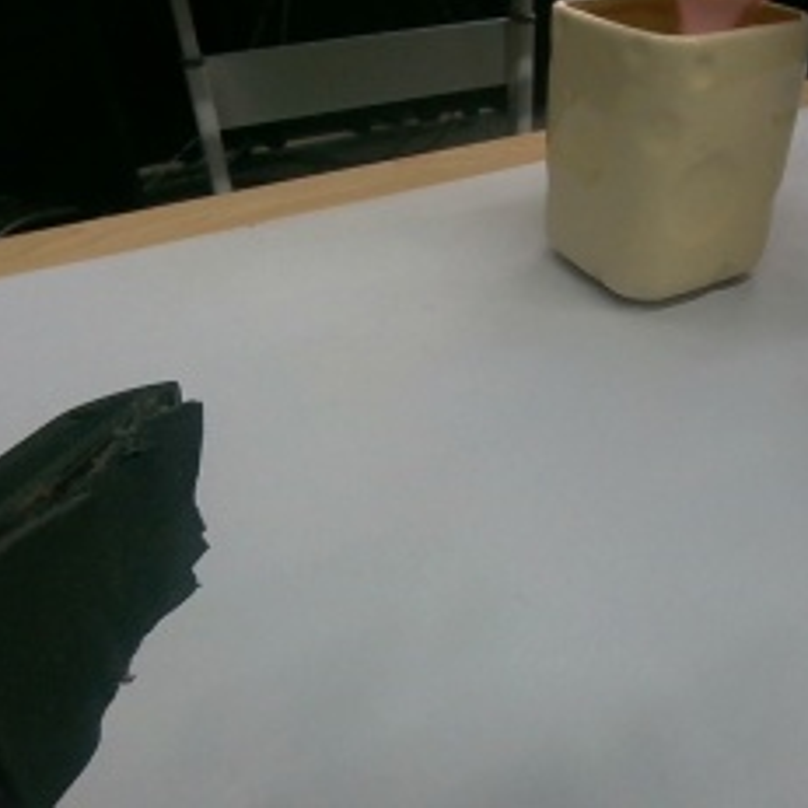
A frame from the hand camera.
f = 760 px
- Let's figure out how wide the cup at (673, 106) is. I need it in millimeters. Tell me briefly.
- Width-wise, the cup at (673, 106) comes in at 100 mm.
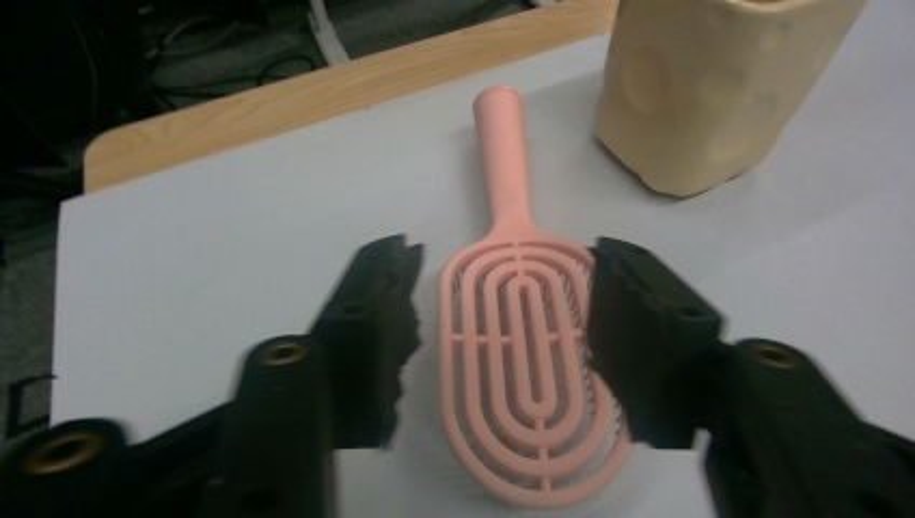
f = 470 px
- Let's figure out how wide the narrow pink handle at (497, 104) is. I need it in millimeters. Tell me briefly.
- Width-wise, the narrow pink handle at (497, 104) comes in at 23 mm.
